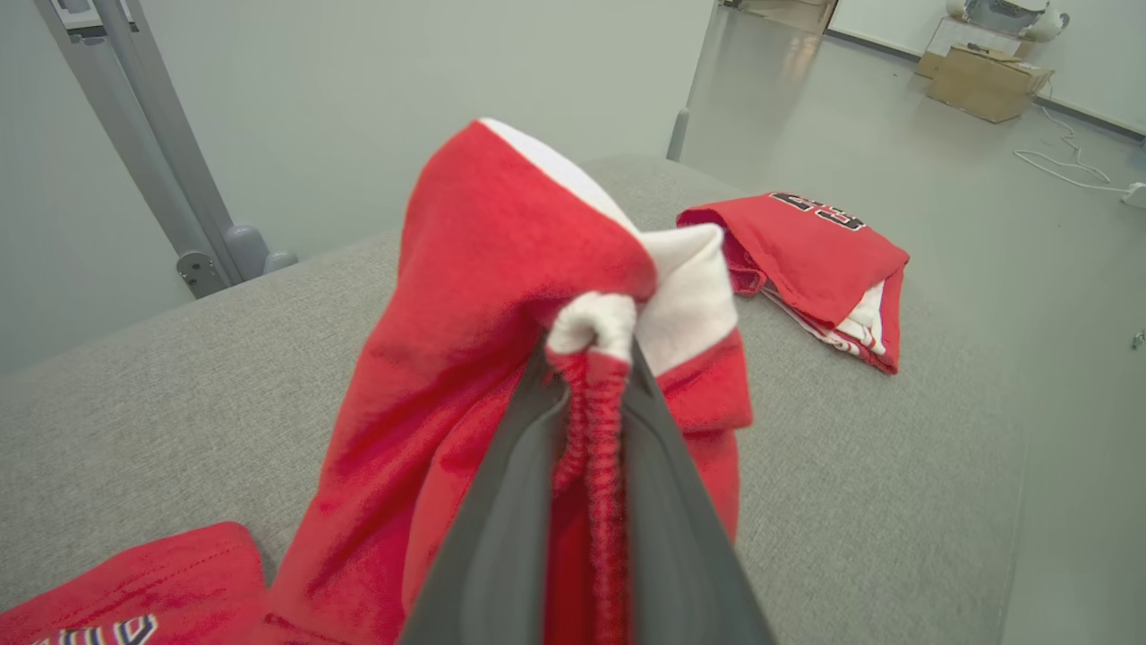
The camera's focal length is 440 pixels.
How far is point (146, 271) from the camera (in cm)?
49.1
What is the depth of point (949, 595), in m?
0.223
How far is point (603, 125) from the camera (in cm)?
91.9
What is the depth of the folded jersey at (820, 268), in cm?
37.9
